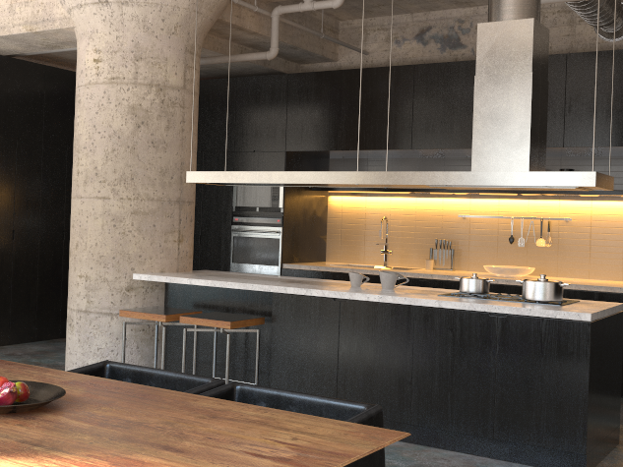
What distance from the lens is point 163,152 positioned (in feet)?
23.5

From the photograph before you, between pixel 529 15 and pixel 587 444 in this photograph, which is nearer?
pixel 587 444

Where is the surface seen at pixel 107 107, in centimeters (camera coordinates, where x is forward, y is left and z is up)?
(706, 168, 104)

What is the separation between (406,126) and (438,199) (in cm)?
122

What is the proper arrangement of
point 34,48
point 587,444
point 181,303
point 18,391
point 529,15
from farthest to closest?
point 34,48
point 181,303
point 529,15
point 587,444
point 18,391

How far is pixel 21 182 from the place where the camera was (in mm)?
9015

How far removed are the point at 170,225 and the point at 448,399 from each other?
2.80m

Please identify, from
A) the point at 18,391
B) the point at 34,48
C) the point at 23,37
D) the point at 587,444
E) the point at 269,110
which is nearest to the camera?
the point at 18,391

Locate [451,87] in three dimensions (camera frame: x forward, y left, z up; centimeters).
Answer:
(856, -134, 141)

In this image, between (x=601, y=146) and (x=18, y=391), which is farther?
(x=601, y=146)

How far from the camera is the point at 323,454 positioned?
8.33ft

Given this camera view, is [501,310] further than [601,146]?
No

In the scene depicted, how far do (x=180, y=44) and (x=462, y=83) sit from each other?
2.84 metres

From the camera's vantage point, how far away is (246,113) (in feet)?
31.9

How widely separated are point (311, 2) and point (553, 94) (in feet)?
7.70

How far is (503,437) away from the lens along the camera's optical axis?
18.0ft

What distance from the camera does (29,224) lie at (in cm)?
914

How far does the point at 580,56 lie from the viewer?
798 centimetres

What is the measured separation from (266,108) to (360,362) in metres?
4.34

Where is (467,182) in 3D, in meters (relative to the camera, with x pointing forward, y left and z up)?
(5.83, -1.01, 0.34)

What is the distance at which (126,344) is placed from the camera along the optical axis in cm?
708

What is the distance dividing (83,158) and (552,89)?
424 cm

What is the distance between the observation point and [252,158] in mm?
9669
